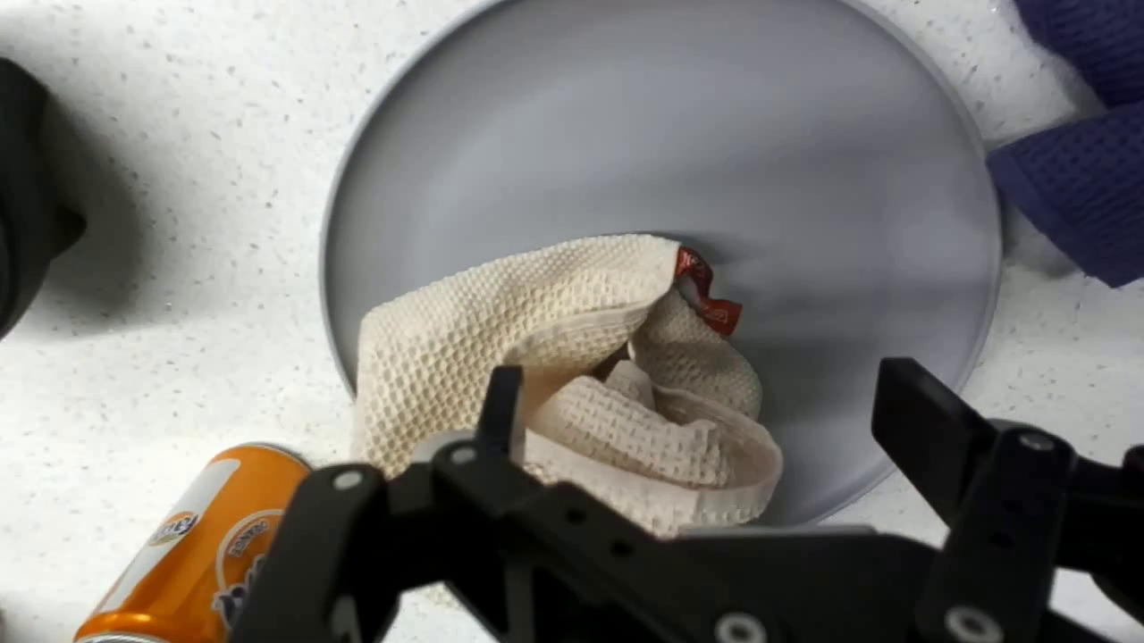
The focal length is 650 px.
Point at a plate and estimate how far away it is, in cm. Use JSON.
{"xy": [744, 128], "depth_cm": 23.9}
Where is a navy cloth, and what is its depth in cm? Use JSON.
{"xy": [1070, 171], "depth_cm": 20.0}
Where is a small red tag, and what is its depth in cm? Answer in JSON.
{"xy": [720, 311], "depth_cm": 26.2}
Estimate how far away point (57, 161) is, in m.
0.252
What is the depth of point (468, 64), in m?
0.226
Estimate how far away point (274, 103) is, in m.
0.241
